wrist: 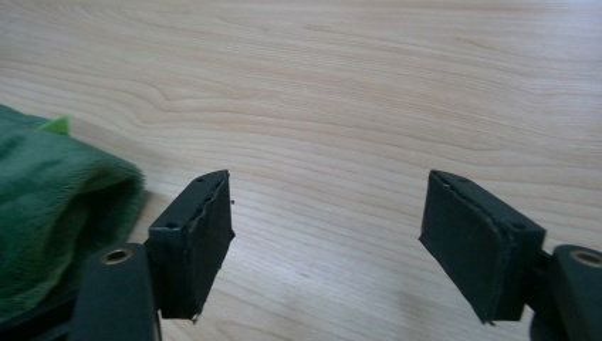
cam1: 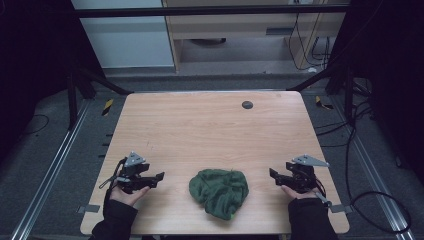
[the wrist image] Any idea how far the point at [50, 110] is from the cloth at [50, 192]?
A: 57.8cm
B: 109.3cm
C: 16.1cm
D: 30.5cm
C
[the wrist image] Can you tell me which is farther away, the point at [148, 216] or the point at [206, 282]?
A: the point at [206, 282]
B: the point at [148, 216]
B
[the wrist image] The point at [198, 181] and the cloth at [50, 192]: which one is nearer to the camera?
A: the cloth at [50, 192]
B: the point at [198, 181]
B
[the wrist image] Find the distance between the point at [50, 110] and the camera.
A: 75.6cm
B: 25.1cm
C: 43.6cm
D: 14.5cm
B
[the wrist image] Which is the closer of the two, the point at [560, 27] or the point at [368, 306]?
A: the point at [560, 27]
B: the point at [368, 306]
B
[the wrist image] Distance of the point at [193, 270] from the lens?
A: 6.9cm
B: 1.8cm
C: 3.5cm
A
